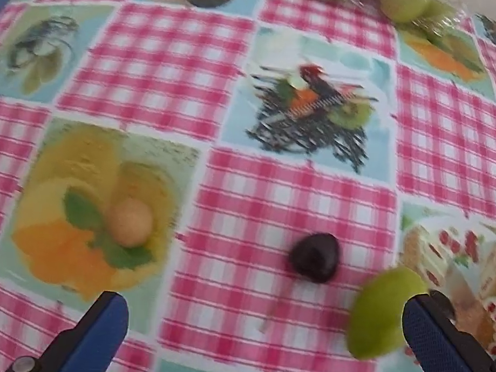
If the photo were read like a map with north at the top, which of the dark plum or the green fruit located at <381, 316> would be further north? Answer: The dark plum
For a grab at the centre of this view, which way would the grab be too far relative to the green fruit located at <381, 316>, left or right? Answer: Left
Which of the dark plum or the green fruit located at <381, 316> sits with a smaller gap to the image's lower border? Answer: The green fruit
